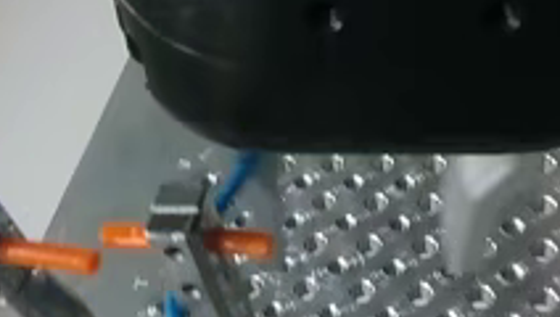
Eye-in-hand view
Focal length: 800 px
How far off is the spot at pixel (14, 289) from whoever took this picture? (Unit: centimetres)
Approx. 10cm
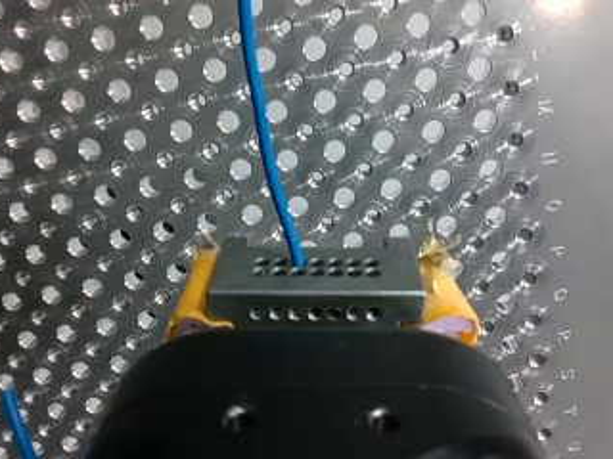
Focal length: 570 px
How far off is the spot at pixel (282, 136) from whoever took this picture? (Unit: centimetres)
Approx. 23cm
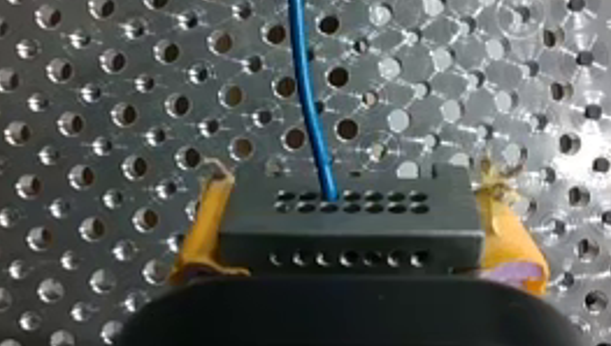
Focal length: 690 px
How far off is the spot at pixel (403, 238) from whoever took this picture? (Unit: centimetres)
Approx. 11cm
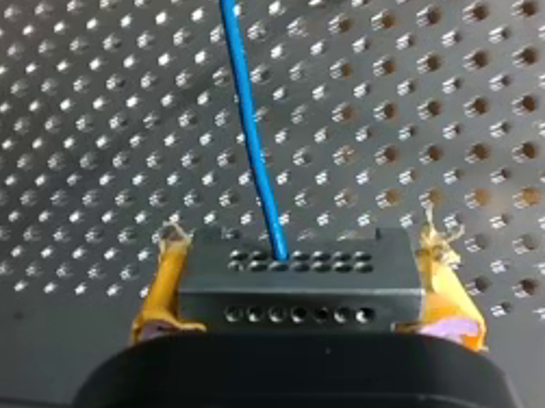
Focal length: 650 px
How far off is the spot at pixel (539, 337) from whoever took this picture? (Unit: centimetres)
Approx. 28cm
